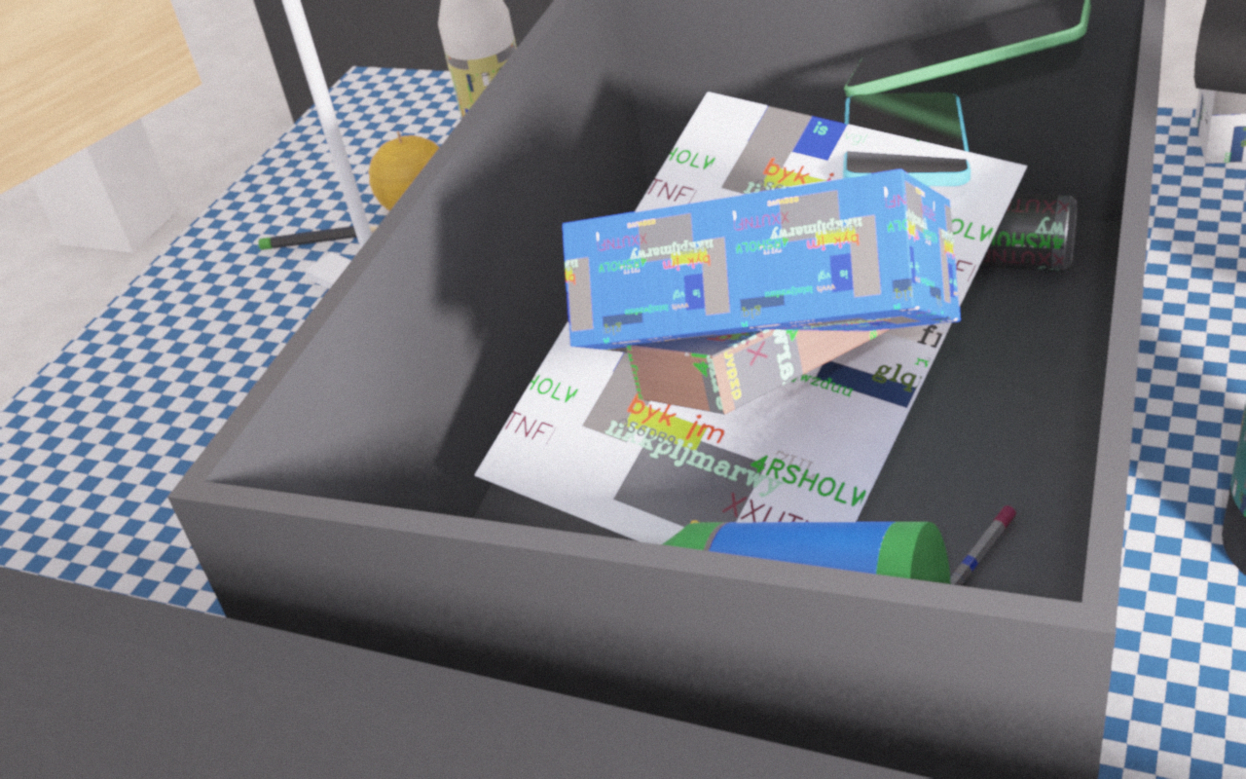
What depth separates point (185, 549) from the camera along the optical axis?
918mm

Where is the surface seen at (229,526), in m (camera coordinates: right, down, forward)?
(-0.175, 0.061, 0.619)

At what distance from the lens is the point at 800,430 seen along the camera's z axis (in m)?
0.75

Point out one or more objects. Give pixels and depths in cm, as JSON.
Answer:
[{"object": "phone", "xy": [971, 47], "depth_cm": 91.7}, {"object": "box", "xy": [765, 264], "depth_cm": 63.9}]

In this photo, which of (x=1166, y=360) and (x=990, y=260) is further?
(x=990, y=260)

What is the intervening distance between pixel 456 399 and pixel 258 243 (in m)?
0.41

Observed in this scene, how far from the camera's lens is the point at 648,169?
114.8 centimetres

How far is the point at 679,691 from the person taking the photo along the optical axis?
593 mm

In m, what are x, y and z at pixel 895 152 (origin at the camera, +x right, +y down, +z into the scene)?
(0.163, -0.142, 0.832)

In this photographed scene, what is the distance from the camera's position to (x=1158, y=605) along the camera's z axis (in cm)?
76.8

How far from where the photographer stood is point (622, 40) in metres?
1.07

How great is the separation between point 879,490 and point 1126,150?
34.2 centimetres

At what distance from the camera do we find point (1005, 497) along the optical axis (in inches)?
33.20

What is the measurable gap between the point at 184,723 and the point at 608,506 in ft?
0.92

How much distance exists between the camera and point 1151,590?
2.548ft

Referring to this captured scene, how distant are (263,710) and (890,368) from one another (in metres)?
0.40

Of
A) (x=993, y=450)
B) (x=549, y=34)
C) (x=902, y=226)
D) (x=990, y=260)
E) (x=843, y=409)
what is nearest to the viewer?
(x=902, y=226)

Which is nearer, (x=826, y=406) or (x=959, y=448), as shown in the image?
(x=826, y=406)
